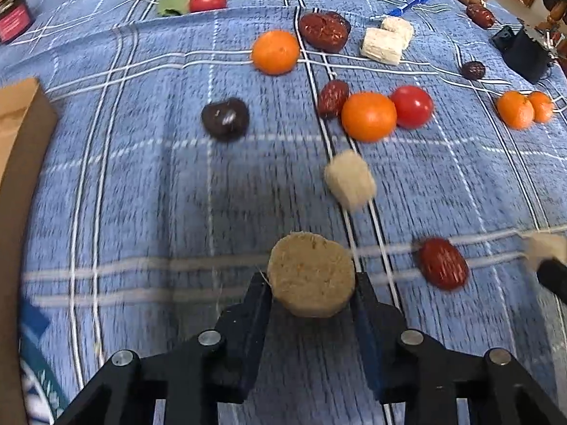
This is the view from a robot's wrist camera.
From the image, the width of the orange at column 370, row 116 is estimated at 3.3 cm.
